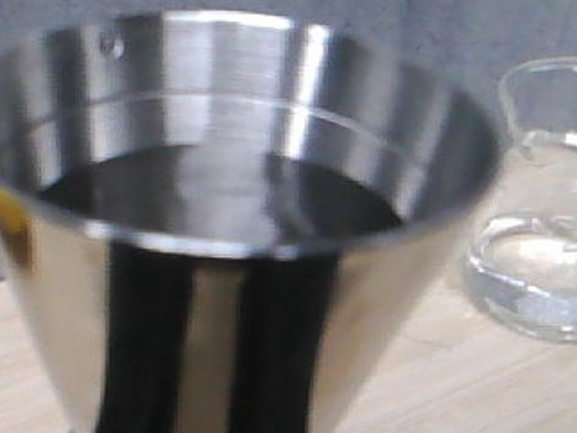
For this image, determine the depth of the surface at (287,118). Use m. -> The camera is 0.102 meters from the surface at (287,118).
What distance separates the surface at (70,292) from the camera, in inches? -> The camera is 2.6 inches from the surface at (70,292).
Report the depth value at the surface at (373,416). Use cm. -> About 21.1 centimeters from the camera.
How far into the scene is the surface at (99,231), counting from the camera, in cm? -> It's roughly 5.9 centimeters from the lens.
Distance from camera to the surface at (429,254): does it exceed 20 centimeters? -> no
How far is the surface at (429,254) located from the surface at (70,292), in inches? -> Best guess: 1.1 inches.
